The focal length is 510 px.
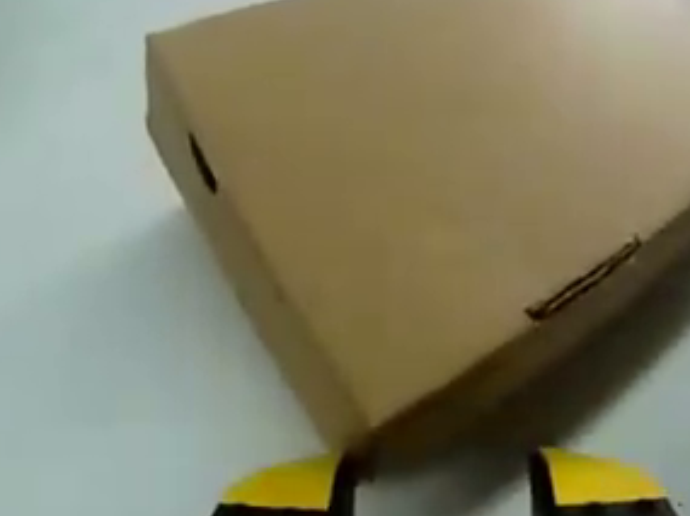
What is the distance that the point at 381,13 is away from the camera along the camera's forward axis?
16.5 cm

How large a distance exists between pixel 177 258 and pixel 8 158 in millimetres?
144

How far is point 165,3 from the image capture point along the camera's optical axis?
34.7cm

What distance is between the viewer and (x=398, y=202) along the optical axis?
0.117 meters

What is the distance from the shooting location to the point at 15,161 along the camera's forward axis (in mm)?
252

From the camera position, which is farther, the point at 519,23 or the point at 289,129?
the point at 519,23

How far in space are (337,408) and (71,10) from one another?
1.340ft

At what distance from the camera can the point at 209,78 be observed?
14.2 cm

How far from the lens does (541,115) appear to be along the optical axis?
0.139 m

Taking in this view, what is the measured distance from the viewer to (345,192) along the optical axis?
0.387ft

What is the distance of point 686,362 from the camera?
7.67 inches

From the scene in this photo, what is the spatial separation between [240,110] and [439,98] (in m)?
0.056

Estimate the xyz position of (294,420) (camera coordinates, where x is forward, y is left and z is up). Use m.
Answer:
(0.183, 0.020, -0.060)

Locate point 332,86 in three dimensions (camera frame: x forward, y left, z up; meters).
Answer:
(0.140, 0.005, 0.048)

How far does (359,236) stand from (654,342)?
6.69 inches

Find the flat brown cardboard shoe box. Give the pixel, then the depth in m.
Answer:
(463, 151), 0.128 m

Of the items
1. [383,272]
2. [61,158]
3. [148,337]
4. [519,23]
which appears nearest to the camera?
[383,272]

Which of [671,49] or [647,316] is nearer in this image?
[671,49]
